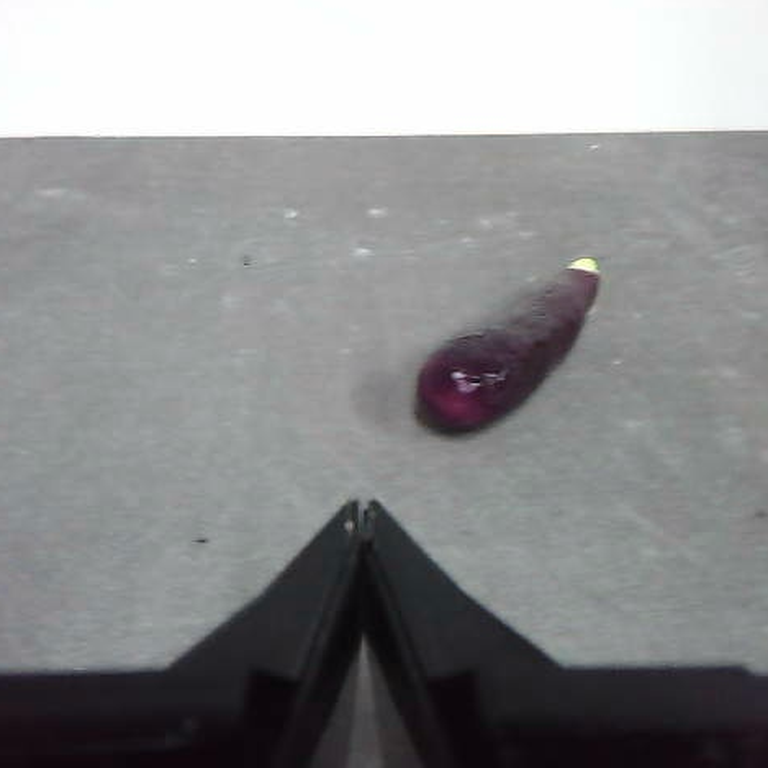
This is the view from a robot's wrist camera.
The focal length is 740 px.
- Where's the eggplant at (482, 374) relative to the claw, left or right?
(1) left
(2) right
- (2)
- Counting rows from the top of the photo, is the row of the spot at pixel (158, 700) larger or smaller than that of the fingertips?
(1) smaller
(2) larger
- (2)
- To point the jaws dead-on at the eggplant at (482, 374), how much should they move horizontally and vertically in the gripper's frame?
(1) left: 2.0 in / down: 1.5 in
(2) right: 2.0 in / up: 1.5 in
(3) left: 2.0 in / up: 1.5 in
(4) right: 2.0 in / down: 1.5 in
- (4)
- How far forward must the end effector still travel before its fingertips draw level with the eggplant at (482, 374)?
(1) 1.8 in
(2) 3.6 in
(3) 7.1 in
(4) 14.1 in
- (3)
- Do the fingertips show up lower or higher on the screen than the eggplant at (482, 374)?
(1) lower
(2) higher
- (1)
